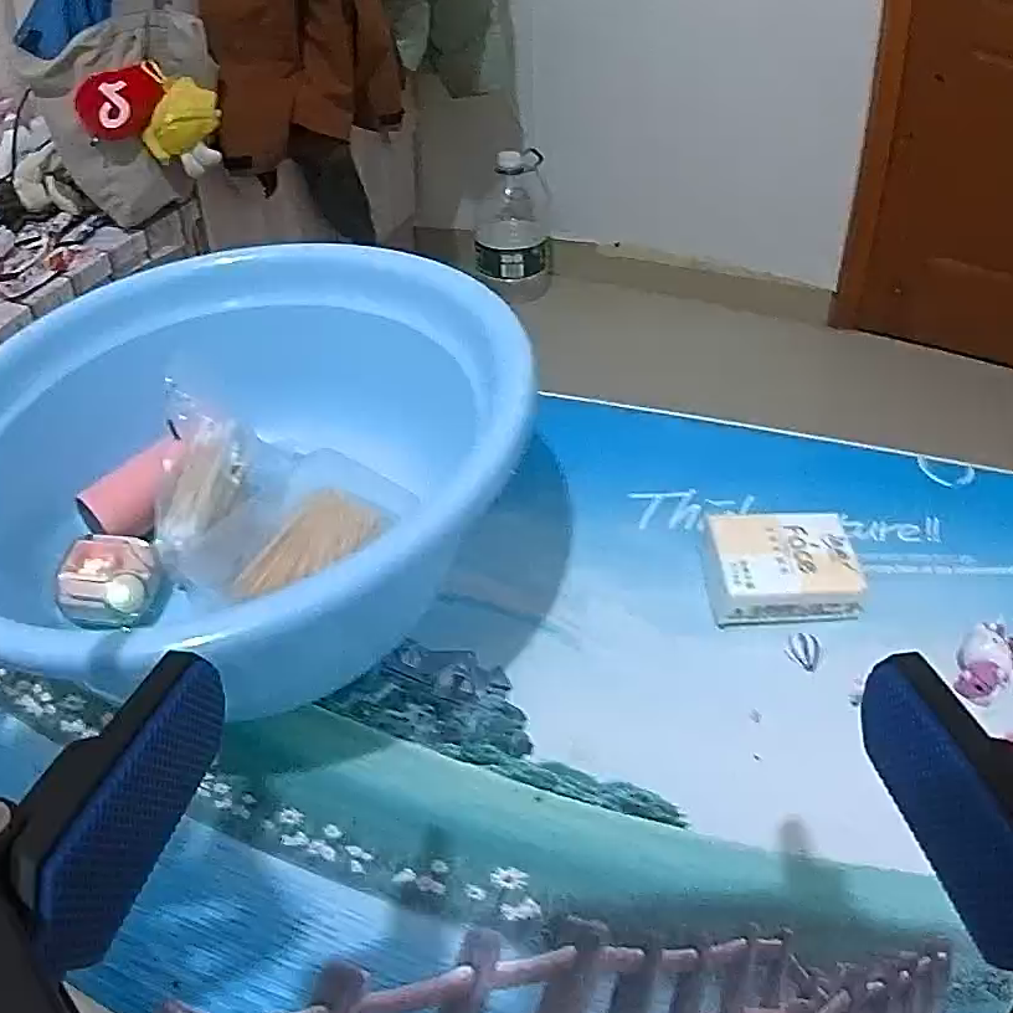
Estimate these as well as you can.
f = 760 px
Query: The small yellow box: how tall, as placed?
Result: 2.4 centimetres
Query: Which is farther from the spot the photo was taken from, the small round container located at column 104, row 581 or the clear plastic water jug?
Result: the clear plastic water jug
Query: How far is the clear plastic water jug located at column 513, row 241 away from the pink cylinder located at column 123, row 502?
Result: 137.5 centimetres
